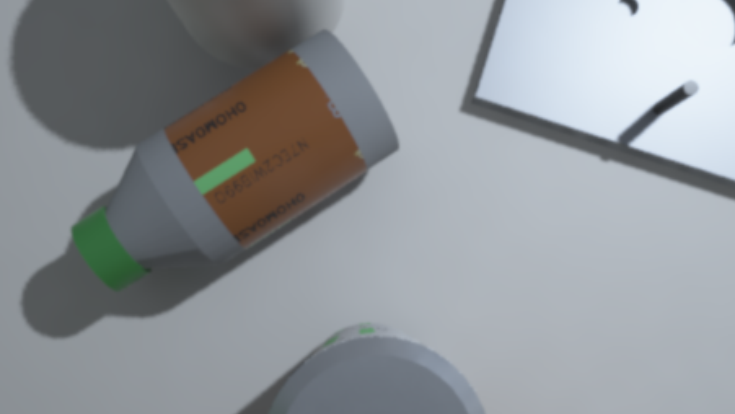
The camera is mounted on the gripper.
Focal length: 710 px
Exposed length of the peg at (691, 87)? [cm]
2.9
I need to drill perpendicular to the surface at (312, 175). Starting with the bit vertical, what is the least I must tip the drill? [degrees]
51
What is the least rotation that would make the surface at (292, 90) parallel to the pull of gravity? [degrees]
76
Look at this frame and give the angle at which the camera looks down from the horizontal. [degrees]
82
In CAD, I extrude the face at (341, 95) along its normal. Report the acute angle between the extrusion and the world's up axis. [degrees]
9
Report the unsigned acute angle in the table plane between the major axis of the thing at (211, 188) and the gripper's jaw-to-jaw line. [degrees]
34
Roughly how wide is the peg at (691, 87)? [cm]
0.6
